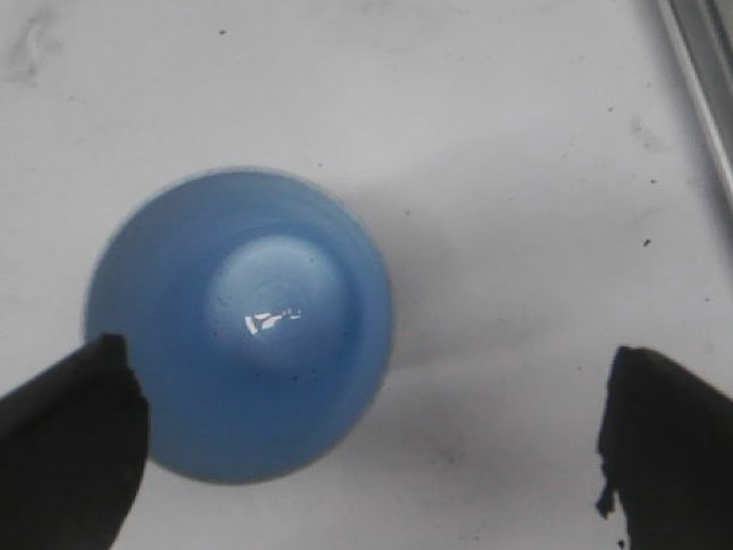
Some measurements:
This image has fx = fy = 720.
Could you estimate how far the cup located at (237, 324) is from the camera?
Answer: 0.249 m
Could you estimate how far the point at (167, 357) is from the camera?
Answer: 0.206 m
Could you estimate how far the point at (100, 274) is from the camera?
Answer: 0.175 m
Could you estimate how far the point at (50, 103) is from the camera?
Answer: 0.258 m
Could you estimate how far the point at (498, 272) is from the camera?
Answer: 0.255 m
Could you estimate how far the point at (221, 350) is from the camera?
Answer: 0.240 m
